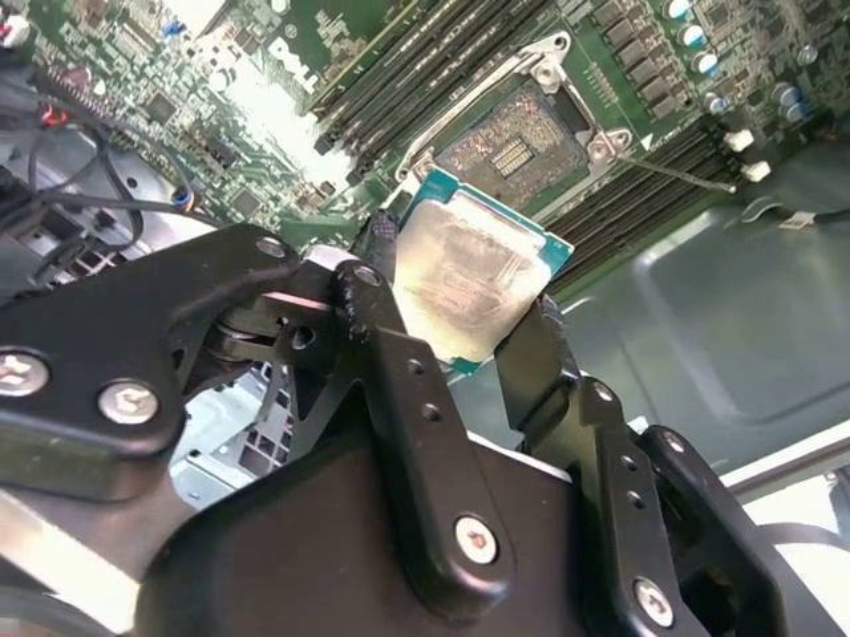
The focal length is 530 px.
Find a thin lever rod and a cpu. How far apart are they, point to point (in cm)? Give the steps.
Thin lever rod: pixel (691, 177), depth ≈ 26.5 cm
Cpu: pixel (470, 271), depth ≈ 14.1 cm
Difference across the image ≈ 13.6 cm
Depth difference = 26.5 − 14.1 = 12.4 cm
Total distance = √(difference across the image² + depth difference²) = √(13.6² + 12.4²) = 18.4 cm
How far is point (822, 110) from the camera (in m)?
0.25
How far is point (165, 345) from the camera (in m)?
0.07
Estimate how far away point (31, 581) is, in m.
0.06
